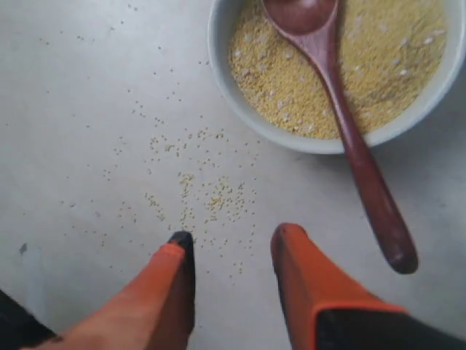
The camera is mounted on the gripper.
- How do I reposition the tool tip sideways and up or down so it's aimed at the dark wooden spoon? Answer in a sentence.
- To line the gripper up with the dark wooden spoon, it should move 3.9 centimetres right and 7.5 centimetres up.
- how far forward along the gripper's pointing direction is the dark wooden spoon relative to the finger tips
Answer in a sentence.
- Projected onto the approach axis, the distance from the fingertips to the dark wooden spoon comes to 10.3 centimetres.
